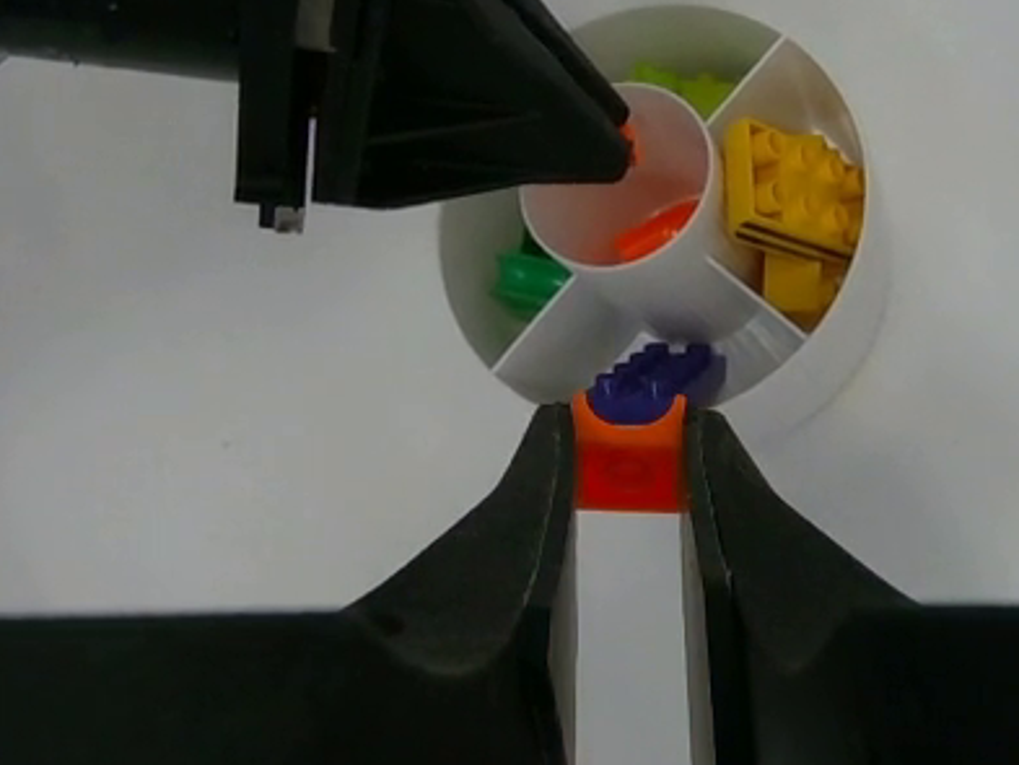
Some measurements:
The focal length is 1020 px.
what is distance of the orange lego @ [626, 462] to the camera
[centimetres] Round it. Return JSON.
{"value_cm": 14}

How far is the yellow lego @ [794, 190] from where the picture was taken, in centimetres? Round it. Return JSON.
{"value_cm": 31}

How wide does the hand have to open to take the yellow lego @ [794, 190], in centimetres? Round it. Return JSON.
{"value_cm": 4}

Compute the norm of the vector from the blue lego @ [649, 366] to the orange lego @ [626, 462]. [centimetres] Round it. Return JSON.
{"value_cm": 21}

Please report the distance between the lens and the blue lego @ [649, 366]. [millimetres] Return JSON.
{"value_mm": 346}

